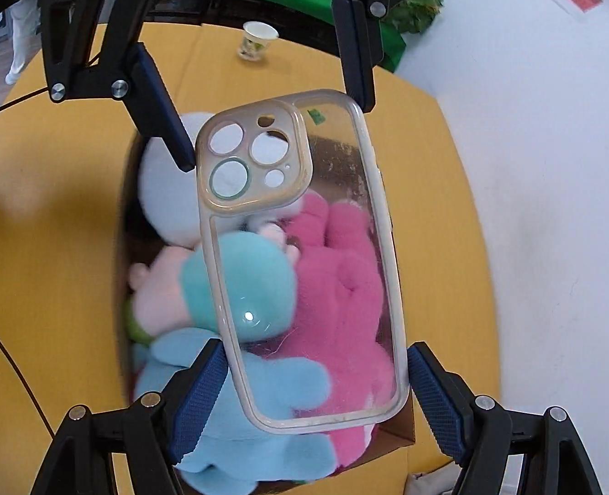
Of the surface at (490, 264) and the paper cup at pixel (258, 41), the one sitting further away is the surface at (490, 264).
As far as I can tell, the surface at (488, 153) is 21.4 in from the camera.
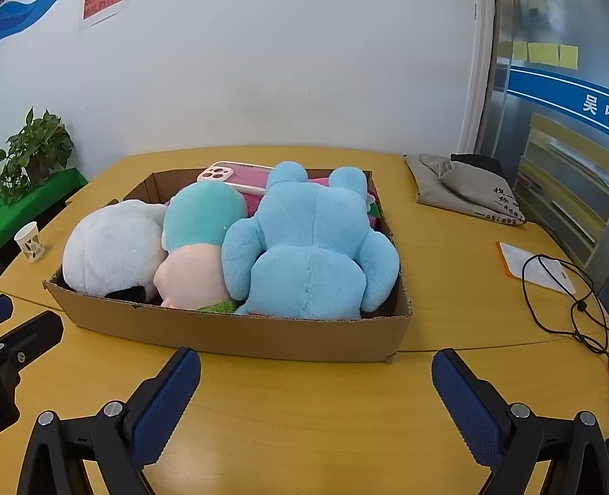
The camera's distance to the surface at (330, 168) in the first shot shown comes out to 4.4 in.
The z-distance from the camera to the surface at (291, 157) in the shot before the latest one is 4.1 in.
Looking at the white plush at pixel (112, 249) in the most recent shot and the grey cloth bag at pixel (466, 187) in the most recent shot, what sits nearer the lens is the white plush.
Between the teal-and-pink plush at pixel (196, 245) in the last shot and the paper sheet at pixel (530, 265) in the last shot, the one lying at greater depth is the paper sheet.
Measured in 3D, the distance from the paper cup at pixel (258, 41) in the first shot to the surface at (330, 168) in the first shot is 17.9 in.
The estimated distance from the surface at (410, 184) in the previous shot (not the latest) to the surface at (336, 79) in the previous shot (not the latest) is 10.8 in.
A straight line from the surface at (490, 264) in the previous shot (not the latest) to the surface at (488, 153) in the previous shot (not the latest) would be 10.7 in long.
